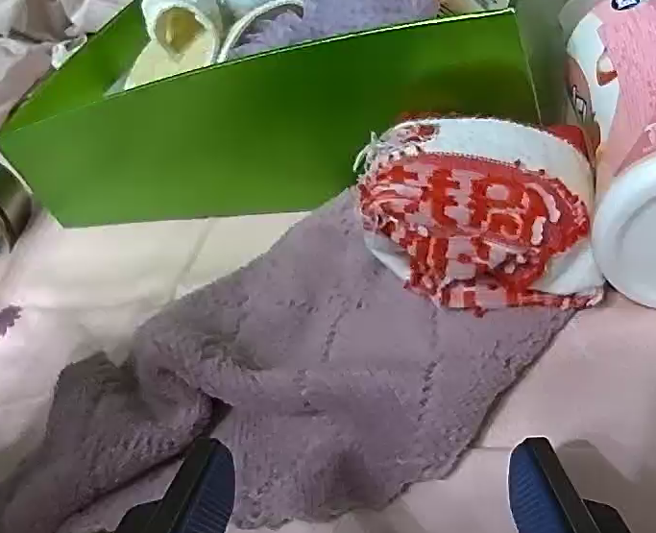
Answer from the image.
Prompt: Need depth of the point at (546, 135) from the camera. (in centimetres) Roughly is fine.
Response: 15 centimetres

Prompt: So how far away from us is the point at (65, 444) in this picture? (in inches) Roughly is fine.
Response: 6 inches

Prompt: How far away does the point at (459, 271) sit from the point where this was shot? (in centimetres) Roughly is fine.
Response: 15 centimetres

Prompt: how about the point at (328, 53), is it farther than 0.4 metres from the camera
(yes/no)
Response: no

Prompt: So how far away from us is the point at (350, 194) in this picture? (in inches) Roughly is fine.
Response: 8 inches

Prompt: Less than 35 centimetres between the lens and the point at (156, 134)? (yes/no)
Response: yes

